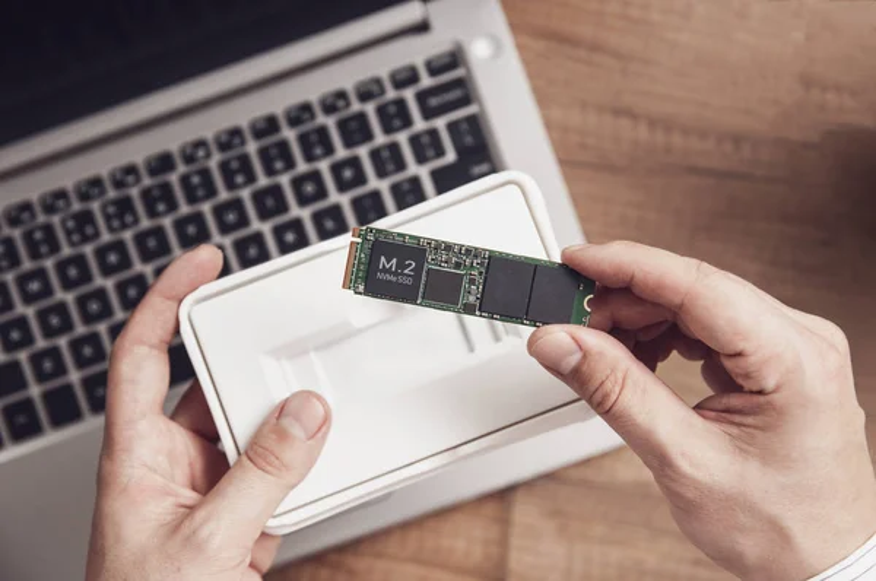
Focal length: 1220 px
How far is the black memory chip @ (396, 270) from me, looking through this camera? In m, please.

Around 0.418 metres

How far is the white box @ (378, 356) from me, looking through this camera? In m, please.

Around 0.455 metres

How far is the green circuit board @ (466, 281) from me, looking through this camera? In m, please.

Around 0.420 metres

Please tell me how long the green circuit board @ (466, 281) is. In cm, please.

Around 8.4 centimetres

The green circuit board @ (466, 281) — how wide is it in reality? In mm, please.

Around 23 millimetres

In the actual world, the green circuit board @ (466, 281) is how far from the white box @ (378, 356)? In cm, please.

Around 5.5 centimetres

